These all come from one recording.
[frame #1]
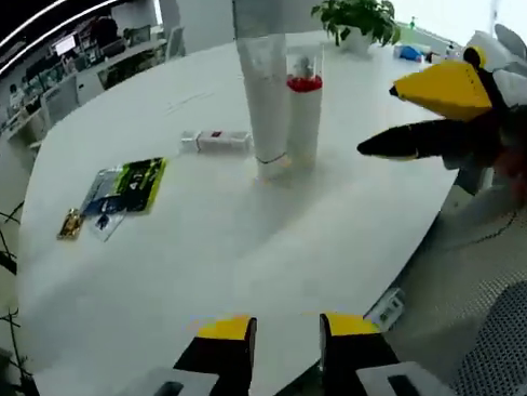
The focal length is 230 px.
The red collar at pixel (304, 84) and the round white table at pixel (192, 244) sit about 22.2cm from each other.
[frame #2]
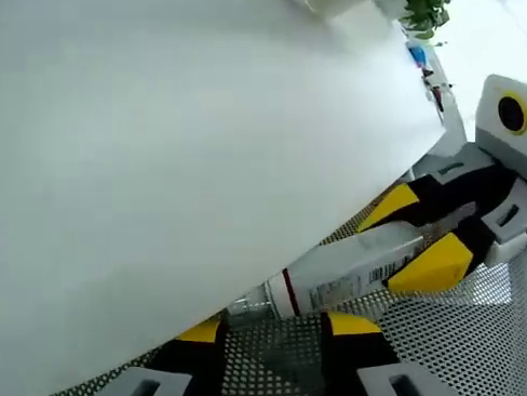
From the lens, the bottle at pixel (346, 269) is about 10.7cm away.
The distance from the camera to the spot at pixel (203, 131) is 9.3cm.
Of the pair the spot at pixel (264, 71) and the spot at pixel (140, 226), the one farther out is the spot at pixel (264, 71).
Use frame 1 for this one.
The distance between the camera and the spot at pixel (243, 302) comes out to 20.7cm.
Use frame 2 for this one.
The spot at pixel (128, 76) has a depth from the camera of 7.3cm.
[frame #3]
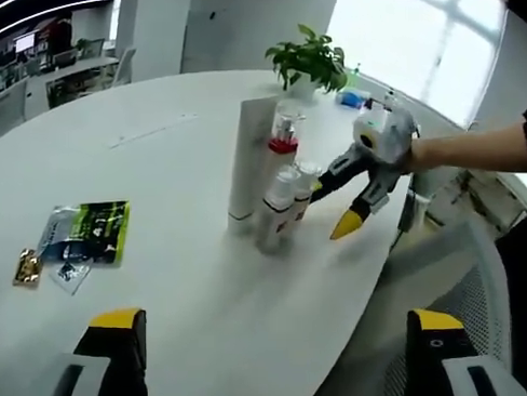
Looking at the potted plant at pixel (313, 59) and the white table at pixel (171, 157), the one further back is the potted plant.
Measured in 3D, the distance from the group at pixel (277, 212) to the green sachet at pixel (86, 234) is 27.5cm.
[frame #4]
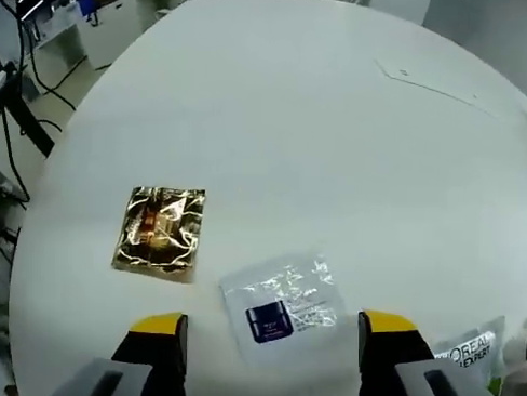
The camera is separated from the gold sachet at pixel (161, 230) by 14.6cm.
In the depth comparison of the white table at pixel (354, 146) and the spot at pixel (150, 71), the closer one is the white table at pixel (354, 146).
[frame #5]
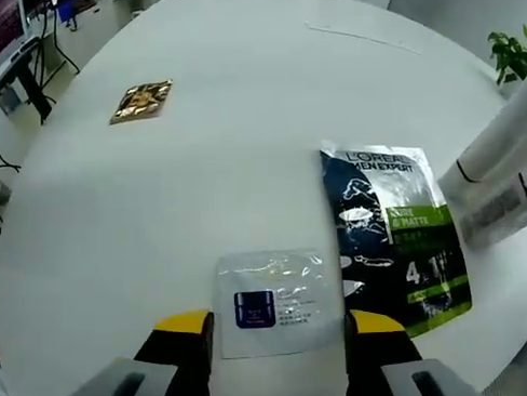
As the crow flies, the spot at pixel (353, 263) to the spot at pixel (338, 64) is 26.7cm.
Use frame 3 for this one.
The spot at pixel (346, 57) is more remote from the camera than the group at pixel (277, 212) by 180.6cm.
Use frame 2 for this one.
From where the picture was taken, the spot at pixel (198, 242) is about 8.6cm away.
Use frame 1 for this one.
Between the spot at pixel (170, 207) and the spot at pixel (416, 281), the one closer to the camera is the spot at pixel (416, 281).
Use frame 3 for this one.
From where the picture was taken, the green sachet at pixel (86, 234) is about 25.6cm away.
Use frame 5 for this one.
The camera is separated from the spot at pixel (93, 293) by 11.9cm.
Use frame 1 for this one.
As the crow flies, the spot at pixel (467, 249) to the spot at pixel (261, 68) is 29.6cm.
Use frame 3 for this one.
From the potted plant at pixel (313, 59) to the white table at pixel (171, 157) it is 78.0cm.
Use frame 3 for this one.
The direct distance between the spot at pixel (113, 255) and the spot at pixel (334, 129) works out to 76.4cm.
